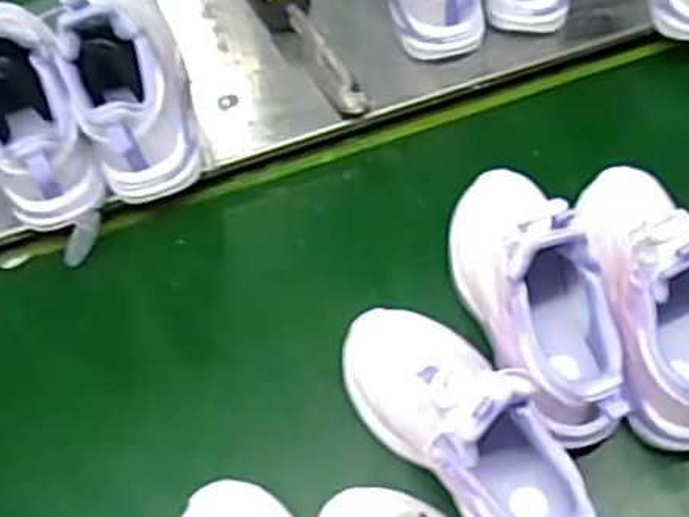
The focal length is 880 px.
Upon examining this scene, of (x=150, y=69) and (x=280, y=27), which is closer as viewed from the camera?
(x=150, y=69)

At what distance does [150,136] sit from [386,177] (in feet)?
0.625

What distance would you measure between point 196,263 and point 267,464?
17.0 cm

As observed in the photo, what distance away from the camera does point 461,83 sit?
28.62 inches

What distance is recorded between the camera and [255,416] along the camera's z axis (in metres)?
0.639

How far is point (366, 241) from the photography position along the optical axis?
27.37 inches

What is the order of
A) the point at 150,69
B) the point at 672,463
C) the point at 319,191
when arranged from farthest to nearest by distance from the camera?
the point at 319,191
the point at 150,69
the point at 672,463

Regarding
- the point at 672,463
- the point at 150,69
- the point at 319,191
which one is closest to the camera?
the point at 672,463

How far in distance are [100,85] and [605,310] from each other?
0.395 meters

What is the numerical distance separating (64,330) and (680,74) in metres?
0.572

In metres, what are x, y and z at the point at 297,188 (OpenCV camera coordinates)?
(-0.037, -0.057, 0.722)

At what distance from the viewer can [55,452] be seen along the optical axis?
62.7 centimetres

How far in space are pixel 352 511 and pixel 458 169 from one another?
0.981 feet

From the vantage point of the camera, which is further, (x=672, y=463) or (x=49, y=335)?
(x=49, y=335)

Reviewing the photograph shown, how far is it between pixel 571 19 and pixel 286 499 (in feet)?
1.548

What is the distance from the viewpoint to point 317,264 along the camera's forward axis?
2.255ft

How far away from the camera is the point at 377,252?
689 mm

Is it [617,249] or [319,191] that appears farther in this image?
[319,191]

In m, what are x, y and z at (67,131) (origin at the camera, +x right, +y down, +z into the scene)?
(-0.193, -0.089, 0.639)

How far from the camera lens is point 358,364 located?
0.613m

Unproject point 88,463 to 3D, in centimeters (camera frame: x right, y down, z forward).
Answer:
(-17.4, 13.9, 62.1)

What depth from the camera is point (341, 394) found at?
639 millimetres

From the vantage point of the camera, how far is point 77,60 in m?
0.651
